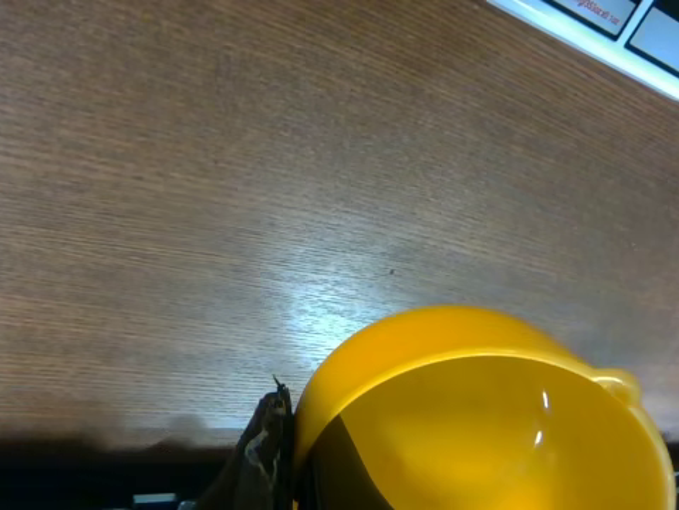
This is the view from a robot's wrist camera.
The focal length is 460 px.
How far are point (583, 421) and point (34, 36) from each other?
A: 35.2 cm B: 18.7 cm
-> B
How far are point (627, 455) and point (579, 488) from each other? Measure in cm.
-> 1.6 cm
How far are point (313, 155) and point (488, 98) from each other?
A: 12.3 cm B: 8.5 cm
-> B
